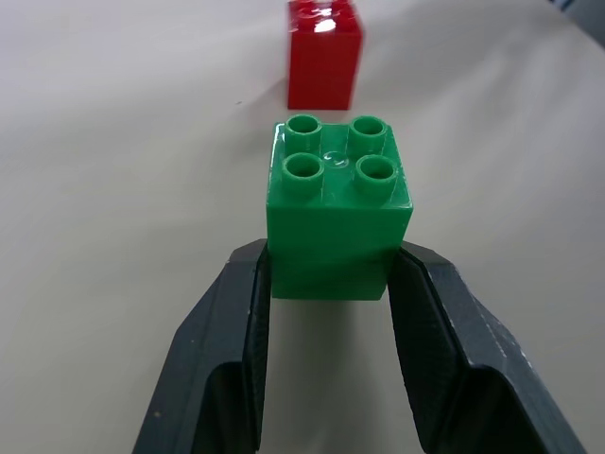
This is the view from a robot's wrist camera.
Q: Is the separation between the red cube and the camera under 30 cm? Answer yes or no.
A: yes
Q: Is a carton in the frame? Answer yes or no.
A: no
